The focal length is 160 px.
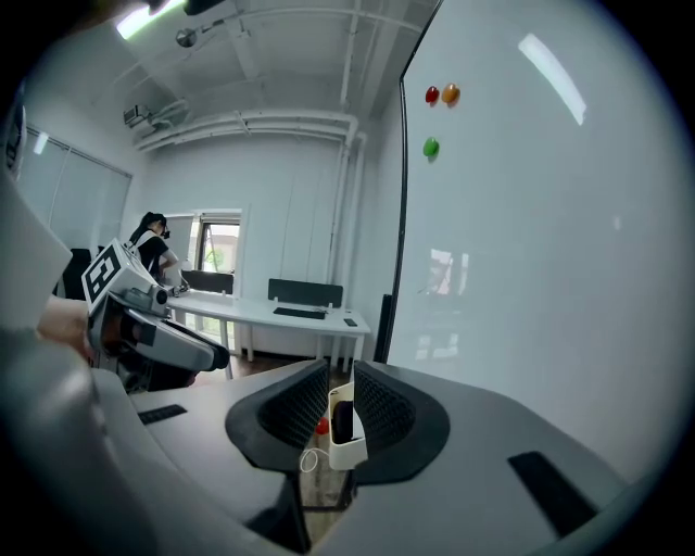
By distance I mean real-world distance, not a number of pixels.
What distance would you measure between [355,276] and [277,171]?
1603mm

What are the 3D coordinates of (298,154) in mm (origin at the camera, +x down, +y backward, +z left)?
(-1556, -1697, 586)

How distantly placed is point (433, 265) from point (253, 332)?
6.879 feet

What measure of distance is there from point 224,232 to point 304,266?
1.284 metres

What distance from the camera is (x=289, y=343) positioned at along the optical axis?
184.5 centimetres

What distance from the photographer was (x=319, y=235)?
5.935 feet

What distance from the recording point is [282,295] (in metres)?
1.711

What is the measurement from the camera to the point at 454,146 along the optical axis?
0.134 m

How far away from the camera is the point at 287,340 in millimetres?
1837

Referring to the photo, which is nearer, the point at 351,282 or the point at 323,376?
the point at 323,376

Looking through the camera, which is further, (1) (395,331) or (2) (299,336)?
(2) (299,336)

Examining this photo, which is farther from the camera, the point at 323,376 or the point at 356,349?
the point at 356,349

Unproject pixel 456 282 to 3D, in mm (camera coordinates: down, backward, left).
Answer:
(3, -142, -108)

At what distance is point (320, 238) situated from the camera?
181.3cm

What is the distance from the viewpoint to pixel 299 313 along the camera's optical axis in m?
1.415

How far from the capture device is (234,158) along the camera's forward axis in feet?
5.224

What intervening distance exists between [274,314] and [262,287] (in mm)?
606
